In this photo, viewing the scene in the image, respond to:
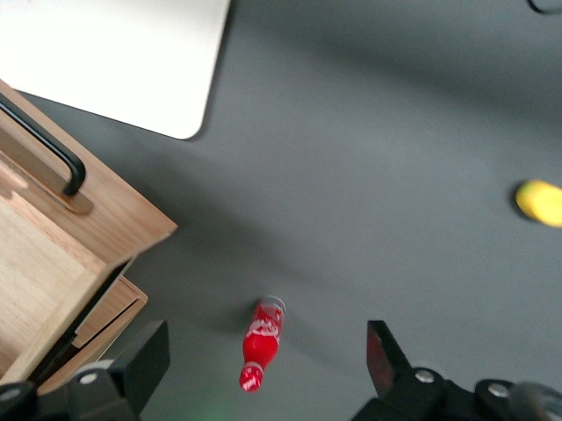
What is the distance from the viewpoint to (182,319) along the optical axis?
62.1 centimetres

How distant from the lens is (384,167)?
534 mm

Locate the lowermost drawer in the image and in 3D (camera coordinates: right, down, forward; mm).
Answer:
(105, 320), at (-277, 170, 518)

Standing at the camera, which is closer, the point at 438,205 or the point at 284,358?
the point at 438,205

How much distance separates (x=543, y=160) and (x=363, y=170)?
0.27m

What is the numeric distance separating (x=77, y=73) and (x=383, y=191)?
528mm

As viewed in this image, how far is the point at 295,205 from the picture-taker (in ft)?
1.83

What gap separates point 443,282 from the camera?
1.851 ft

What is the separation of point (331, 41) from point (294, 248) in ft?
1.08

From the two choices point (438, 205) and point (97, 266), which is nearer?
point (97, 266)

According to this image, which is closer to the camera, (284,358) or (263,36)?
(263,36)

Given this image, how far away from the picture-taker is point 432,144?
1.705 ft

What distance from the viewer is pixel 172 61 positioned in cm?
52.7

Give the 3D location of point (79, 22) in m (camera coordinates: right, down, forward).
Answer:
(-0.322, -0.296, 0.525)

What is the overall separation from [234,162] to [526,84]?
45.4 cm

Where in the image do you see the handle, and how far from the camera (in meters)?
(44, 140), 0.283 meters

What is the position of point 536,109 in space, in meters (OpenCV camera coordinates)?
(0.372, -0.151, 0.497)

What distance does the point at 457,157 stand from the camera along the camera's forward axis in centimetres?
52.0

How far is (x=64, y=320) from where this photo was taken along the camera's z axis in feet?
1.04
